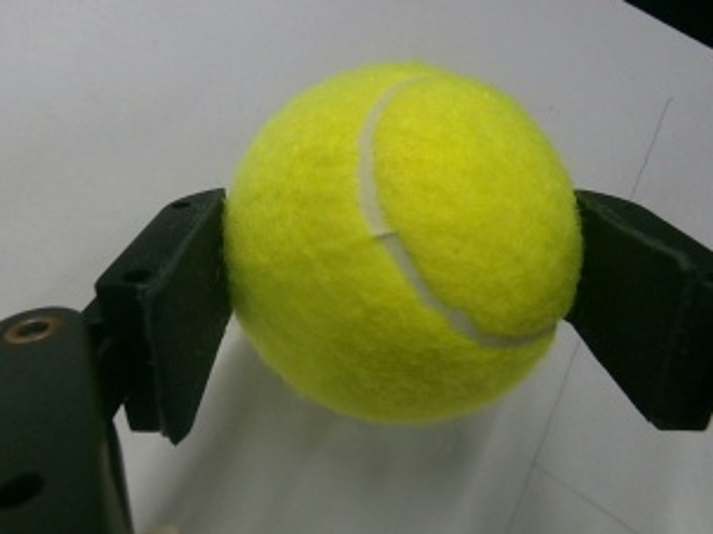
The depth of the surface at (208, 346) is 95mm.
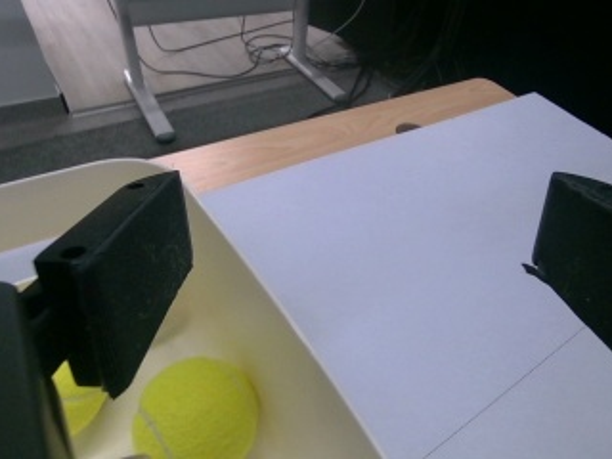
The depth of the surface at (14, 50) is 1398mm.
